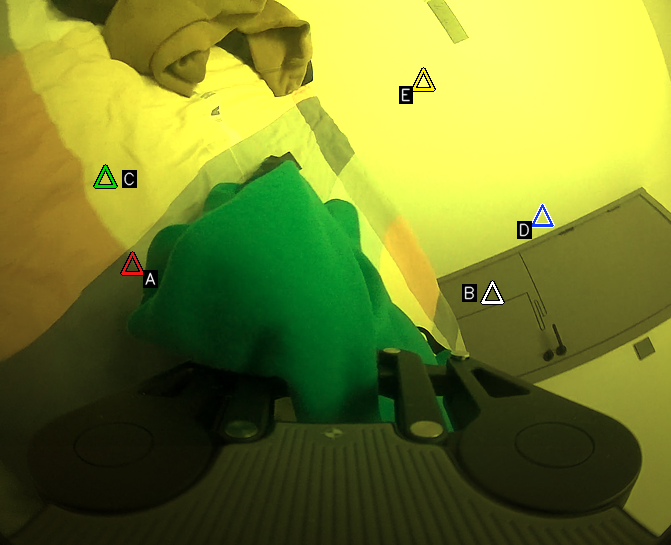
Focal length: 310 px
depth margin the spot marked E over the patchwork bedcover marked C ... 1.13 m
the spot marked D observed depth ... 1.64 m
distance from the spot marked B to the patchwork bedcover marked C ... 1.87 m
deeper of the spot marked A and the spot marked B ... the spot marked B
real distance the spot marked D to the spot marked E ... 1.10 m
